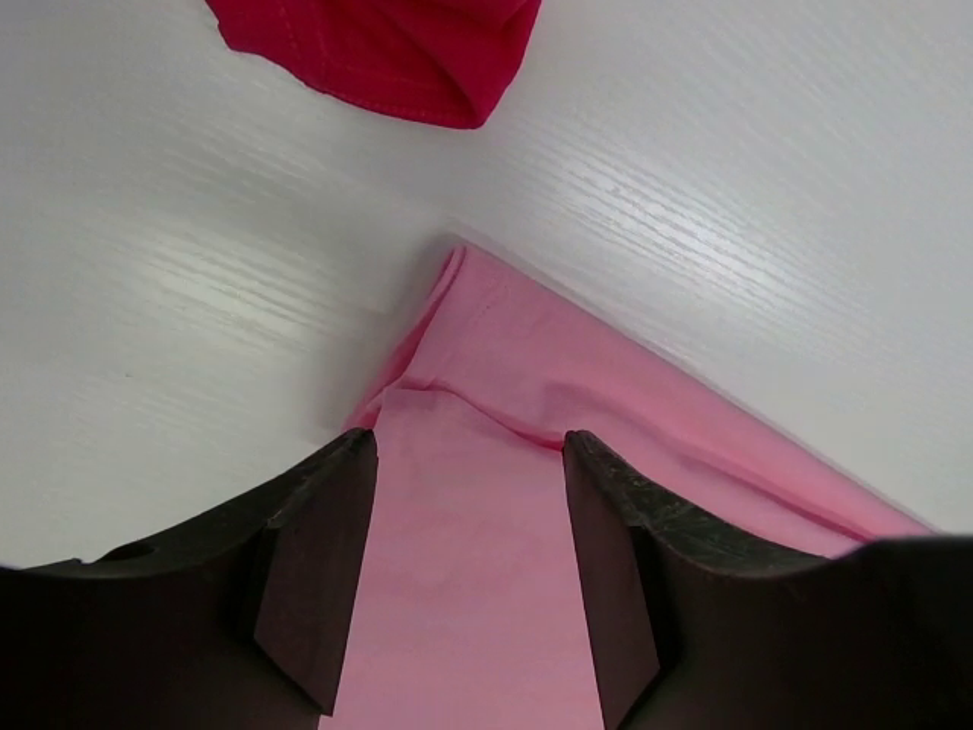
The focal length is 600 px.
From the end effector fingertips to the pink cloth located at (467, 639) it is 16.8 cm.
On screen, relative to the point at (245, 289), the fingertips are lower.
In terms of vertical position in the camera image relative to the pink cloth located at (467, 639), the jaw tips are further up.
